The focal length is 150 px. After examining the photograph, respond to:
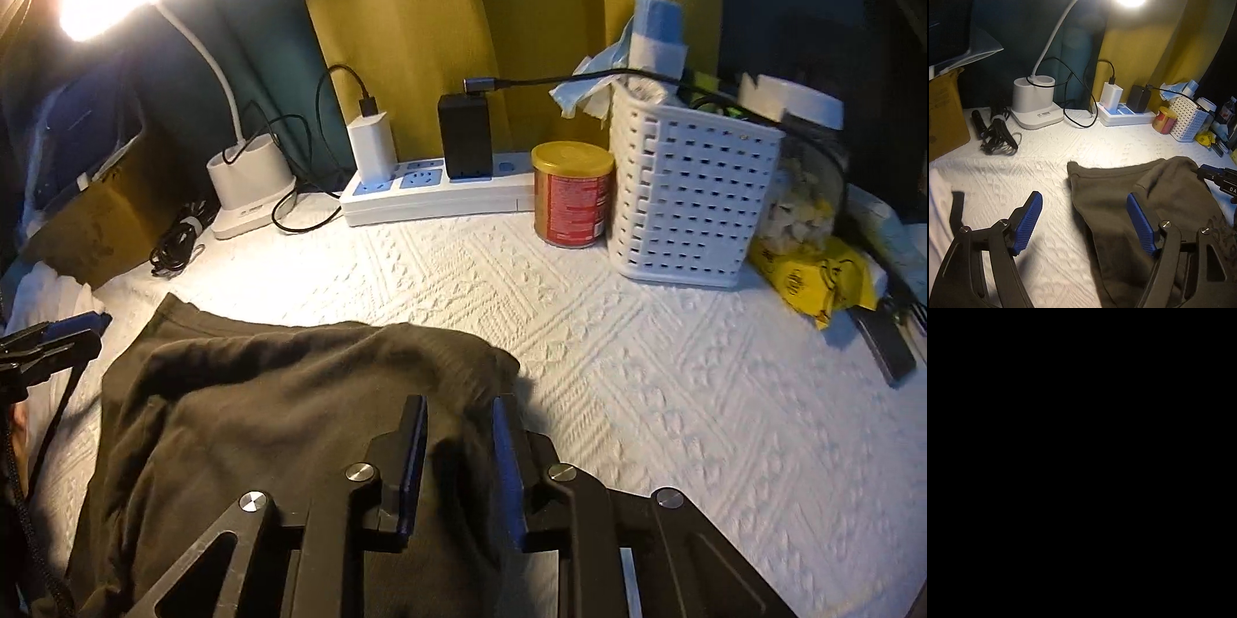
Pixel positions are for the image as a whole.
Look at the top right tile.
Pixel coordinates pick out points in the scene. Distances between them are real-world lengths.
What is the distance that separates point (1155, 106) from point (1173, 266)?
17.20 inches

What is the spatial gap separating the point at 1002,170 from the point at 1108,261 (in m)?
0.167

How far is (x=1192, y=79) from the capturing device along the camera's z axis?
0.283 meters

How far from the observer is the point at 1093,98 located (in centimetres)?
32.5

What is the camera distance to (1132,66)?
0.280m

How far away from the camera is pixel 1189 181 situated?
20.9 cm

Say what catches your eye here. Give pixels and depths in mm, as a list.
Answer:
- dark grey-brown garment (1110, 189): 177 mm
- white textured cloth (1043, 156): 214 mm

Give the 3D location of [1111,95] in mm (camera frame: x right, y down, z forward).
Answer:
(62, -128, 297)

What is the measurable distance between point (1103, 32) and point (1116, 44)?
0.124ft

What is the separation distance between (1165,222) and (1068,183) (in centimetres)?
13.9

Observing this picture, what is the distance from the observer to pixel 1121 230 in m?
0.130

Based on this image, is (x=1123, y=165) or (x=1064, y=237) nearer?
(x=1064, y=237)

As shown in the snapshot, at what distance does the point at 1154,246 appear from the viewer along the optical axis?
59 millimetres

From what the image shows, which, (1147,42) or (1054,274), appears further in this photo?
(1147,42)

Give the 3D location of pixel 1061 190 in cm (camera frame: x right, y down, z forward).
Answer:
(-2.8, 4.6, 18.1)

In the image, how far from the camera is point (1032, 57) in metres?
0.222

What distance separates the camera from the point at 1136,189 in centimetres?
17.2

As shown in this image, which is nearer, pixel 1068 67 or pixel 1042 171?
pixel 1042 171
